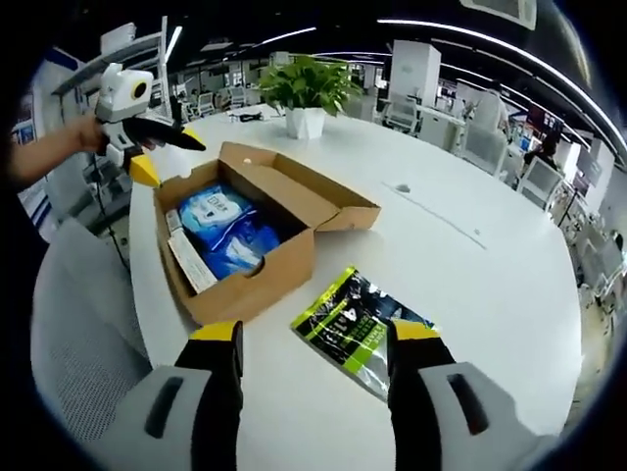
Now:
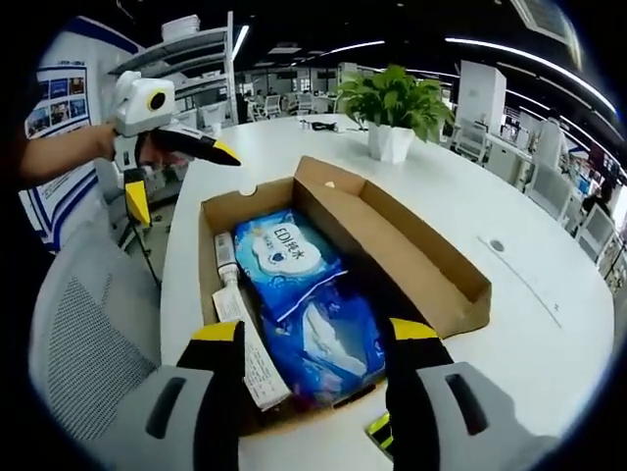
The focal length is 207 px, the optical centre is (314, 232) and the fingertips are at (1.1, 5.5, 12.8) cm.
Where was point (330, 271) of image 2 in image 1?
[244, 212]
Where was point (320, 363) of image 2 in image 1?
[239, 263]
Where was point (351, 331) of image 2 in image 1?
[260, 245]
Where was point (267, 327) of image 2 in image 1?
[205, 254]
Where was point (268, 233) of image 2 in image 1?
[203, 202]
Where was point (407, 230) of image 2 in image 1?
[310, 184]
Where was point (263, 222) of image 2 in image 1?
[199, 196]
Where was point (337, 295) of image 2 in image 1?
[251, 228]
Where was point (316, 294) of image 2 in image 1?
[237, 230]
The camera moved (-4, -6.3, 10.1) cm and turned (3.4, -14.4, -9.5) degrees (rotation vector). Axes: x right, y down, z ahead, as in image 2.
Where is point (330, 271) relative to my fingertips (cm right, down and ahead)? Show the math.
Match in image 1: (244, 212)
Lens distortion: small
With the camera's turn undone = (244, 212) rotated by (-3.4, 14.4, 9.5) degrees = (301, 219)
Shift in y = 219 - 271 = -52 px
Pixels from centre = 219 - 232 = -13 px
Depth = (focal length · move down - pixels from centre · move ahead) / shift = (207 · (-6.3) - (-13) · 10.1) / (-52) = (-1304.1 - (-131.3)) / (-52) = -1172.8 / (-52) = 22.6 cm
Right of the camera ≈ 1.7 cm
Down from the camera ≈ 4.4 cm
Offset = (right, down, depth) - fingertips = (1.7, 4.4, 22.6) - (1.1, 5.5, 12.8) = (0.6, -1.1, 9.8) cm
Between the fingers? no
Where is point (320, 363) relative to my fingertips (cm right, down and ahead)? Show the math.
Match in image 1: (239, 263)
Lens distortion: too large to triangulate
Depth ≈ 13.9 cm
Right of the camera ≈ 0.5 cm
Down from the camera ≈ 10.3 cm
Offset = (right, down, depth) - fingertips = (0.5, 10.3, 13.9) - (1.1, 5.5, 12.8) = (-0.6, 4.8, 1.1) cm
Between the fingers? no
